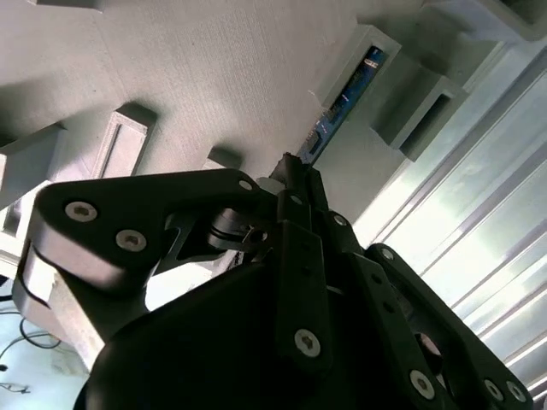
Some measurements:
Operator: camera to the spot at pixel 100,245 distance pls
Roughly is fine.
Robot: Roughly 7cm
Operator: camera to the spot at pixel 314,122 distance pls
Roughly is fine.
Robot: Roughly 17cm
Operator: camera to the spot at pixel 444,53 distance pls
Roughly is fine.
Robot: Roughly 15cm
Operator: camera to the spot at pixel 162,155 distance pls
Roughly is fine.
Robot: Roughly 18cm
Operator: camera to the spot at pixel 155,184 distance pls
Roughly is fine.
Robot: Roughly 10cm
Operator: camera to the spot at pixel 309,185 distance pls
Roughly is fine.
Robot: Roughly 15cm
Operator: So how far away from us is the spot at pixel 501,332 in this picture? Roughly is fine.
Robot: Roughly 25cm
